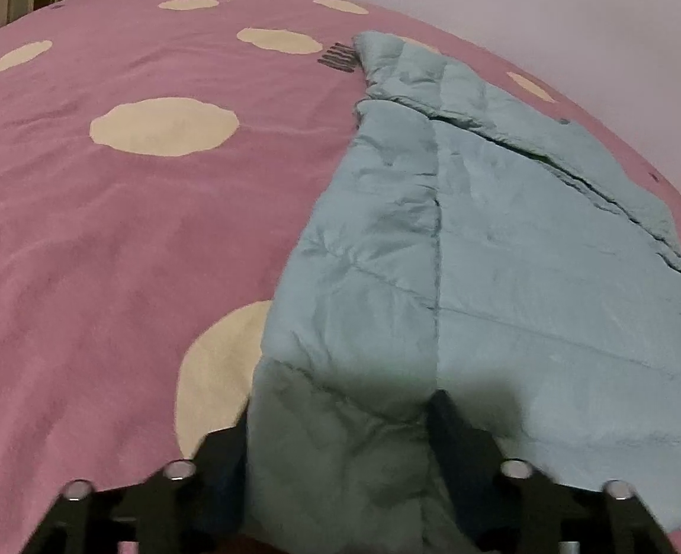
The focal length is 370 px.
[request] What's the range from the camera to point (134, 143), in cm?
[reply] about 19.4 centimeters
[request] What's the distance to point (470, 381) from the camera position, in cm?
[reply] about 12.6 centimeters
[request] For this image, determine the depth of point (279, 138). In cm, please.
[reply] about 23.2 centimeters
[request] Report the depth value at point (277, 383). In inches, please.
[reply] about 4.3 inches
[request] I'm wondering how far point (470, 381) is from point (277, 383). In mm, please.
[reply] about 71 millimeters
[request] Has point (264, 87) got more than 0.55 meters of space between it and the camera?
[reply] no
